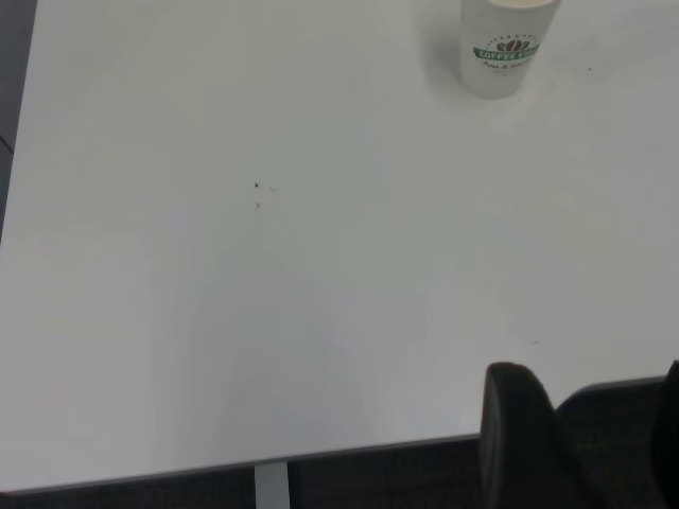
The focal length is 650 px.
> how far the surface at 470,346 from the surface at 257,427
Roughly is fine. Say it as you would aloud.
one hundred sixty-nine millimetres
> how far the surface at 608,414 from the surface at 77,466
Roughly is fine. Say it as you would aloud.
one thousand one hundred five millimetres
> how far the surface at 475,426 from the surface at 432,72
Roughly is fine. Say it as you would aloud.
three hundred thirty-one millimetres
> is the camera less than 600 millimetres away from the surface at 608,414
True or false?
false
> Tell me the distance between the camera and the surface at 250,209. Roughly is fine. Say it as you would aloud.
five hundred fifty-five millimetres
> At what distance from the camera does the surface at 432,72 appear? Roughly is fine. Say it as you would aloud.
six hundred twelve millimetres
